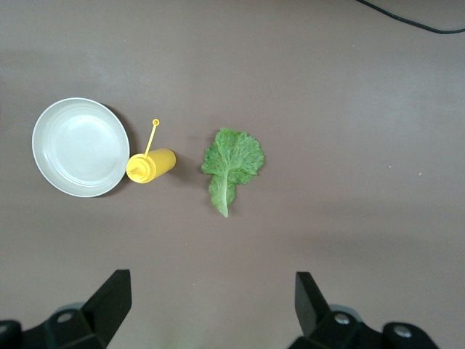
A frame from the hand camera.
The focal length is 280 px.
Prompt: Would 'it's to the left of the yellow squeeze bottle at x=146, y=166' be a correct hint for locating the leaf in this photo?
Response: no

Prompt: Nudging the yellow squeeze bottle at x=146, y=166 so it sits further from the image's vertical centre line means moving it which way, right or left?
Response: left

